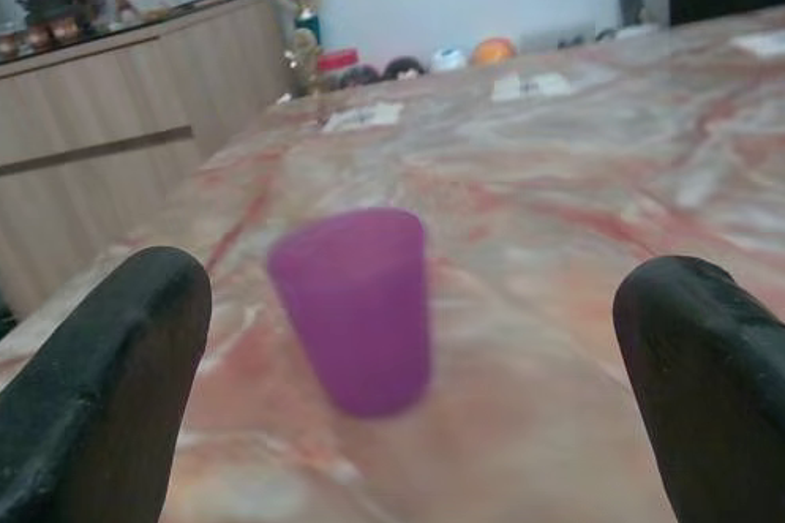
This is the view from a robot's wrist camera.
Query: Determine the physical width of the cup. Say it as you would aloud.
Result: six centimetres
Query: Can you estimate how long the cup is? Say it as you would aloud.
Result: nine centimetres
